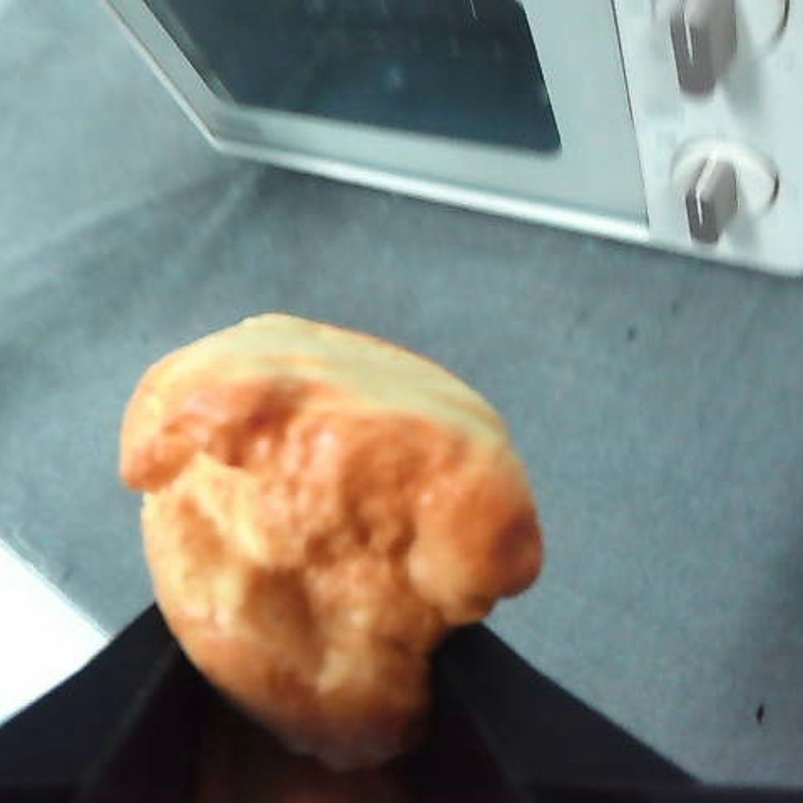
Query: Pick the nearer of the golden-brown bread and the oven. Tell me briefly.
Result: I'd say the golden-brown bread.
Query: How wide is the golden-brown bread, for grasping purposes, in metres? Tell me briefly.
Result: About 0.047 m.
